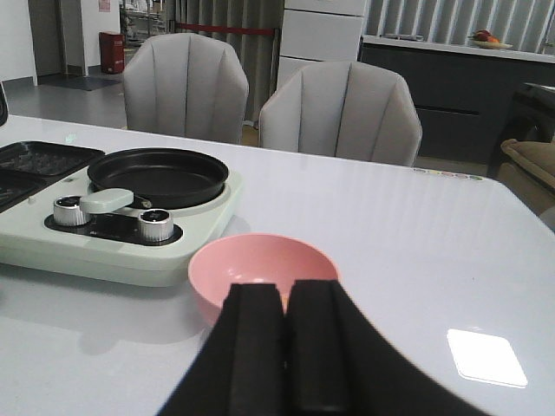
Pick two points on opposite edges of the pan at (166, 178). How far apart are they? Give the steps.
Real size ≈ 15.3 cm
Opposite edges: (90, 178), (225, 178)
Size in pixels = 225 - 90 = 135 px
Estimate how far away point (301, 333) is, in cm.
9.1
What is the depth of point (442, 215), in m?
0.677
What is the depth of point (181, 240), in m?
0.406
